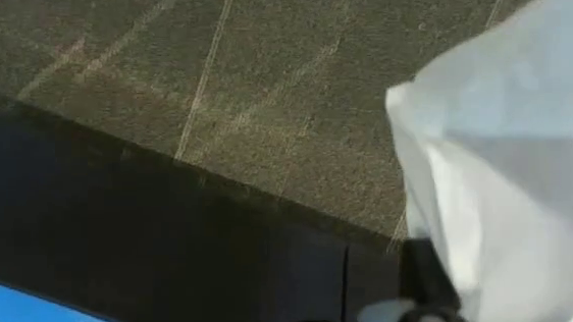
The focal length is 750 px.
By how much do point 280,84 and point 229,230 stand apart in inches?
8.72

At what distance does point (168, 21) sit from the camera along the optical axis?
95.9 centimetres

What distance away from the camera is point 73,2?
3.165 feet

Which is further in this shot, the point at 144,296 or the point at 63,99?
the point at 63,99

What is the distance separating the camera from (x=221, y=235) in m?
0.828

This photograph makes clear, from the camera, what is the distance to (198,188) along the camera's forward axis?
0.956m

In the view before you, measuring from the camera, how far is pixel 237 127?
3.245ft

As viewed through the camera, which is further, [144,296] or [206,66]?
[206,66]

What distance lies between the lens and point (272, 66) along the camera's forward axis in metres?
0.961

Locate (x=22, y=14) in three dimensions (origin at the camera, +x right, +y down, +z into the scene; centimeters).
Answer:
(-33.4, -18.6, 97.6)

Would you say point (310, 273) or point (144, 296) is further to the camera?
point (310, 273)

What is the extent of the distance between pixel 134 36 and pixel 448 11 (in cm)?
39.6

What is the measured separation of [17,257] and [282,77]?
1.434 feet

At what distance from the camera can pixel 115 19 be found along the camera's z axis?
966 mm

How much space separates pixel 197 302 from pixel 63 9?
0.480 m

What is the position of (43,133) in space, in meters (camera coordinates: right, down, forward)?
(-0.298, -0.033, 0.935)

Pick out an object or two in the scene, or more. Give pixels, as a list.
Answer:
- paper (520, 212)

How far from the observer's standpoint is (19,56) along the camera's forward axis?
3.253 feet
